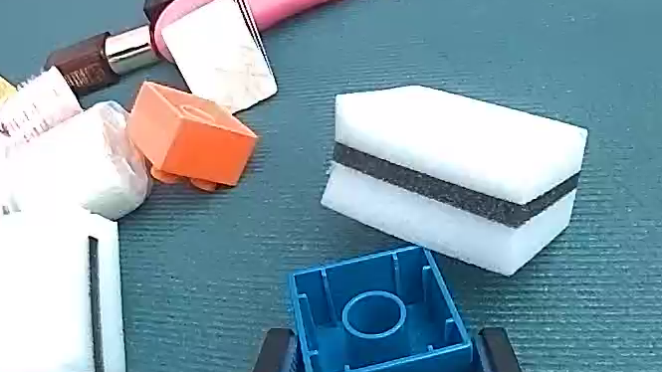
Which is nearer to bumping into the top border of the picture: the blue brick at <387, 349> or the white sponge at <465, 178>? the white sponge
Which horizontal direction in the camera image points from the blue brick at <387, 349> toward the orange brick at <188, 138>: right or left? left
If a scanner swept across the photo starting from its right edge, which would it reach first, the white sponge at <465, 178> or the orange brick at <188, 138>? the white sponge
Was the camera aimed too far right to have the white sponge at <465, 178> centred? no
